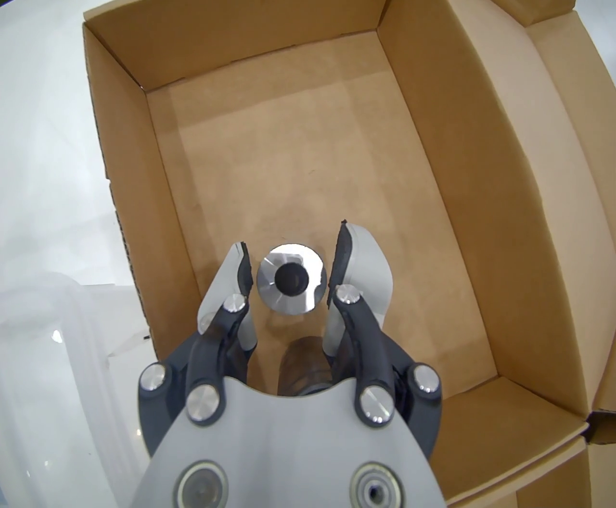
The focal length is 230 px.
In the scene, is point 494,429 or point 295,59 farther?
point 295,59

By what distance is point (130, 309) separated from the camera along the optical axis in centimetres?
17.0

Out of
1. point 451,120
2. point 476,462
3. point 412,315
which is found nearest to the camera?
point 476,462

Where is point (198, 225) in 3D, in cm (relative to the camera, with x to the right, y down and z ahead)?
(-7.8, -1.4, 17.2)

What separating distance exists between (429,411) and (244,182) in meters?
0.167

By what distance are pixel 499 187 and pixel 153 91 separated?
0.258m

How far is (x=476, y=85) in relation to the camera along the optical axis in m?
0.124

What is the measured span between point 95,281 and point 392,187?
0.794 ft

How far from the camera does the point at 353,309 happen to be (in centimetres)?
8.4

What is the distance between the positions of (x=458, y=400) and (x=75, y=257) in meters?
0.315

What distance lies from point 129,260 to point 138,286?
0.54 inches

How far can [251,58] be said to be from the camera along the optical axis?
7.09 inches

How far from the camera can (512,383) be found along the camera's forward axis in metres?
0.154

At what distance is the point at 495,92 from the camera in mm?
116

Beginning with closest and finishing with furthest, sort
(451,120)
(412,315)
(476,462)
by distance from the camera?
(476,462), (451,120), (412,315)

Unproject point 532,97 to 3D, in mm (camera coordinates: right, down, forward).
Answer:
(162, -103, 143)

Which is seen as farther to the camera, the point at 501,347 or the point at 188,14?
the point at 501,347

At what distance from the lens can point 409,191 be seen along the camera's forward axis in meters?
0.177

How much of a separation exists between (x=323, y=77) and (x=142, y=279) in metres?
0.193

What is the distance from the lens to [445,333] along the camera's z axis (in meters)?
0.170

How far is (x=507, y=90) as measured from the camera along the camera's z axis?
0.120m

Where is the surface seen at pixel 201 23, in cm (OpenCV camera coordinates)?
(-6.5, -14.5, 14.1)

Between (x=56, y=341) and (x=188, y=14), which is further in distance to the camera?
(x=56, y=341)
